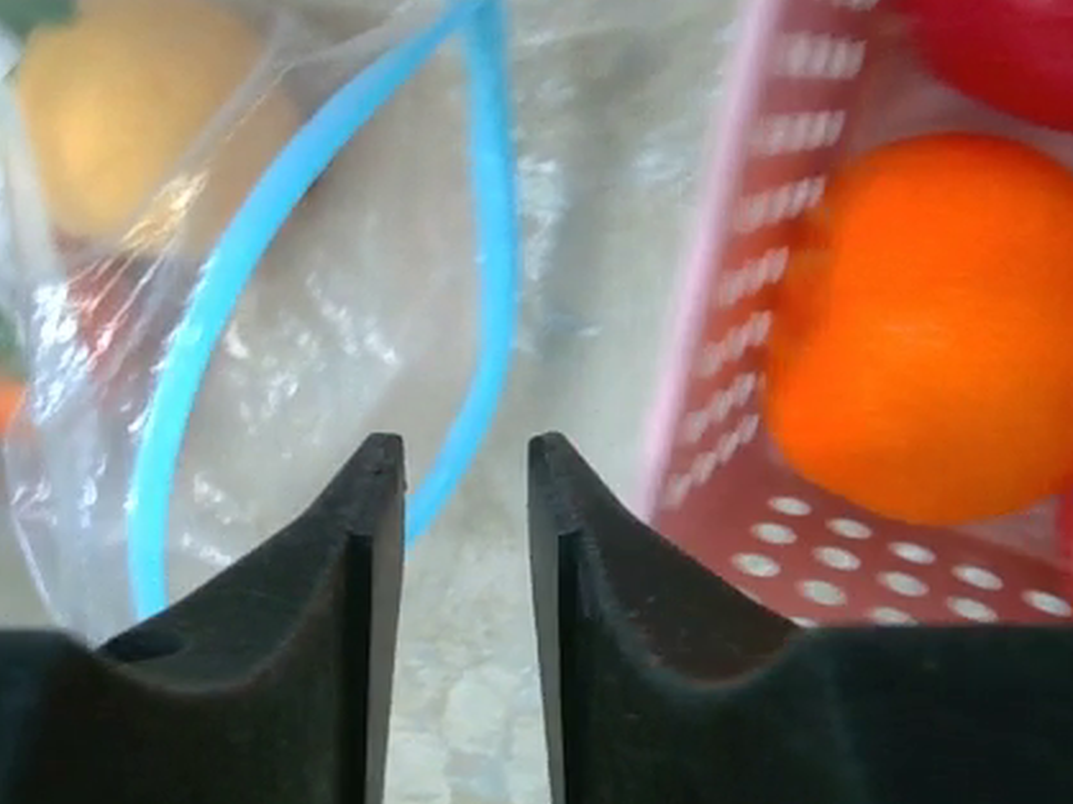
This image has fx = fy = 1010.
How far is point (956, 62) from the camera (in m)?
0.174
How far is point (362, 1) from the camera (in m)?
0.301
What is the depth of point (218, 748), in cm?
4.9
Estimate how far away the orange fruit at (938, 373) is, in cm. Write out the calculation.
True size ≈ 7.3 cm
Opposite edges: (893, 516), (1013, 143)
Size in the image = sqrt((1013 - 893)^2 + (516 - 143)^2) = 392 px
Distance from the camera = focal length * true size / size in the image = 1010 * 7.3 / 392 = 18.8 cm
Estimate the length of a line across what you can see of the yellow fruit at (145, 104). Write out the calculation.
True size ≈ 8.0 cm
Opposite edges: (58, 227), (219, 3)
Size in the image = sqrt((219 - 58)^2 + (227 - 3)^2) = 276 px
